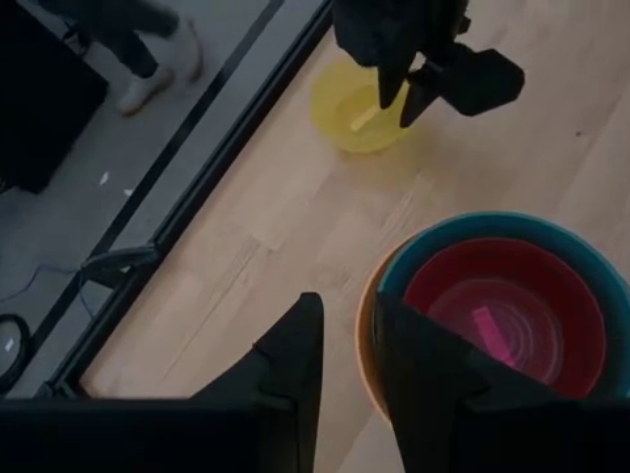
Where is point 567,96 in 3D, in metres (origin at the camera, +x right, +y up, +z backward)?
(0.246, 0.136, -0.413)

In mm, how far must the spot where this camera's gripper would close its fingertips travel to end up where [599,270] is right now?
222

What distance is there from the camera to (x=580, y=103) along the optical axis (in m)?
0.41

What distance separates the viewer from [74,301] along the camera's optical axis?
154.3 centimetres

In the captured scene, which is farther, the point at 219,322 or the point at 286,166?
the point at 286,166

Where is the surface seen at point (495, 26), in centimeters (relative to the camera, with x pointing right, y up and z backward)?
(20.1, 23.4, -47.4)

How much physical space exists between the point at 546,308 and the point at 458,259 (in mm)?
69

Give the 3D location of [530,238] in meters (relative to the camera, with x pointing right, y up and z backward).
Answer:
(0.145, -0.001, -0.286)

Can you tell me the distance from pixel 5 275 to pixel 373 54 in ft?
6.44

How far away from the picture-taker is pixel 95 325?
49.1 cm

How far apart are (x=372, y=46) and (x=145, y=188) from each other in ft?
5.00

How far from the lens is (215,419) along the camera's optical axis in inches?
1.37

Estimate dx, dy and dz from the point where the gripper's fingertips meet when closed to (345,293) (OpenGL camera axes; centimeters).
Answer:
(2.0, -3.6, -30.7)

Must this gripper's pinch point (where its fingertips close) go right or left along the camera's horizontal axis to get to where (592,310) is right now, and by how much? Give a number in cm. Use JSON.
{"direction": "right", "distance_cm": 16.4}

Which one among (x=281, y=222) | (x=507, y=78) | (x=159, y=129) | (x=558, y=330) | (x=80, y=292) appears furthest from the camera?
(x=159, y=129)

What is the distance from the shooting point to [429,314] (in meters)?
0.31

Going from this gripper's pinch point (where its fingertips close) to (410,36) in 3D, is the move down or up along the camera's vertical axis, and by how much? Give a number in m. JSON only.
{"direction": "up", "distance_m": 0.169}

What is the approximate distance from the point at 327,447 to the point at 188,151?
1.47 meters

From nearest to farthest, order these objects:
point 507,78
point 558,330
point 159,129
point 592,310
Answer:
point 592,310
point 558,330
point 507,78
point 159,129

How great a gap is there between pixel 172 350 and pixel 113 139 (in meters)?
1.64

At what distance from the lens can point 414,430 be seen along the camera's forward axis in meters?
0.08

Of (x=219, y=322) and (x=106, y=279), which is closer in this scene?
(x=219, y=322)

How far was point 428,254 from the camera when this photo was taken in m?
0.30

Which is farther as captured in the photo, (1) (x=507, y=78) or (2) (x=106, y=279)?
(2) (x=106, y=279)

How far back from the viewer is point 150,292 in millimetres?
503

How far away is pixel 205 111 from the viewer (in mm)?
1712

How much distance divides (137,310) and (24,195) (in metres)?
1.81
